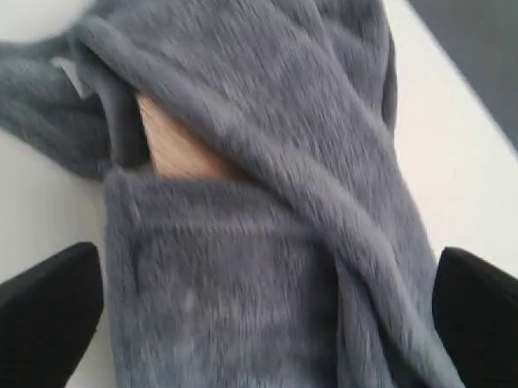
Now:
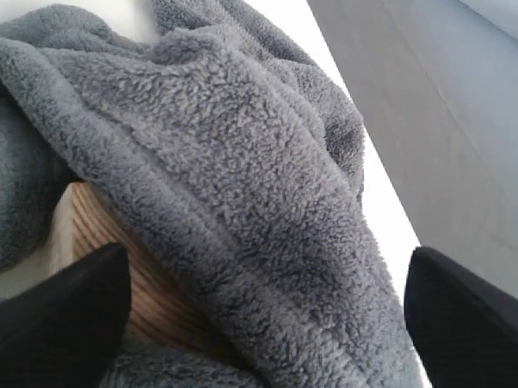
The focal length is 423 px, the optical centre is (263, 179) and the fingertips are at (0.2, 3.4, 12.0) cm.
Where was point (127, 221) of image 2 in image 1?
[172, 110]
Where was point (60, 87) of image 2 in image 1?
[119, 38]
